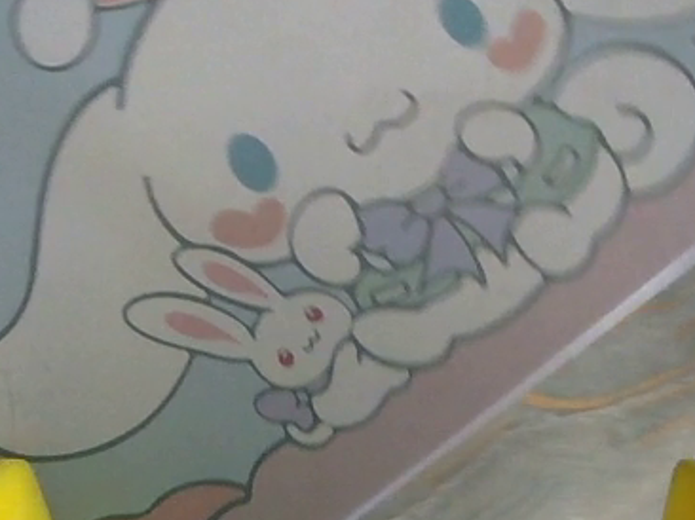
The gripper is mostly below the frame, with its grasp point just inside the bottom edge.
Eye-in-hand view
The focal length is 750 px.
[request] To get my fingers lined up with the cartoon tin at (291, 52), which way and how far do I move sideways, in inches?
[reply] Left 0.3 inches
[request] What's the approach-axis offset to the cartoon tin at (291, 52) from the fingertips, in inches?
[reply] 1.2 inches
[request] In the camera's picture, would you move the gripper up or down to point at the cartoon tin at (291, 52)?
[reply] Up
